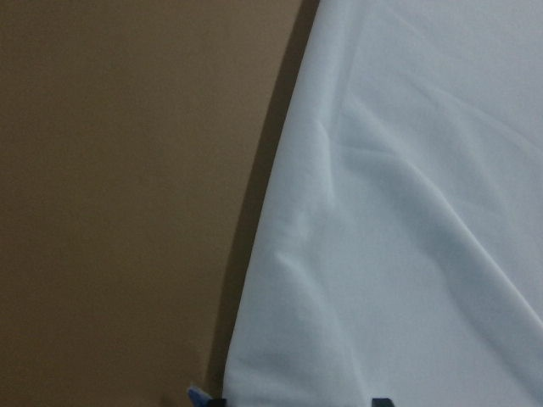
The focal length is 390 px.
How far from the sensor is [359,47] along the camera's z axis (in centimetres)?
20.8

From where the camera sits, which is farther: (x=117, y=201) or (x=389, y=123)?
(x=389, y=123)

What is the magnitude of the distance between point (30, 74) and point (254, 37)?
97mm

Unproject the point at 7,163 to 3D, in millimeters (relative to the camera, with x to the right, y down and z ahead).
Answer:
(-98, -16, 146)

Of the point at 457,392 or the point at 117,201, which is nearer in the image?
the point at 117,201

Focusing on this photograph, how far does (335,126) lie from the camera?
0.198 meters

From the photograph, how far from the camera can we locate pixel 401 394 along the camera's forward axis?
197 mm

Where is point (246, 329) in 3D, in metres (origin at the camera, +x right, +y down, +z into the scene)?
(-0.011, 0.053, 0.170)

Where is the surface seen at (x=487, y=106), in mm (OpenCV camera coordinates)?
(130, -60, 238)

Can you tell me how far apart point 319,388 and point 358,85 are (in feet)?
0.486

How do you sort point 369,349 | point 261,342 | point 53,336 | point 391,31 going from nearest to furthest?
1. point 53,336
2. point 261,342
3. point 369,349
4. point 391,31

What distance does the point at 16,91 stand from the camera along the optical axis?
149mm

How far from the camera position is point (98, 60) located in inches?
6.32

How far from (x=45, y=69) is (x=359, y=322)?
0.176 m

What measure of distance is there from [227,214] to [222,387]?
0.240 ft

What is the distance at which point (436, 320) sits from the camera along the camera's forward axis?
0.209m

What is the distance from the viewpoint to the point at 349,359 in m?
0.186

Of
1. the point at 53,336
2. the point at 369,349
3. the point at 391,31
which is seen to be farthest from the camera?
the point at 391,31

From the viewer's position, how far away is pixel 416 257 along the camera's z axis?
0.208 metres

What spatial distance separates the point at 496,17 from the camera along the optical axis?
24.8 cm

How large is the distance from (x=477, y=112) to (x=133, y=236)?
0.205 m

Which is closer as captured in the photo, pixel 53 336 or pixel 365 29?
pixel 53 336

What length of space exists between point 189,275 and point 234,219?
31 mm
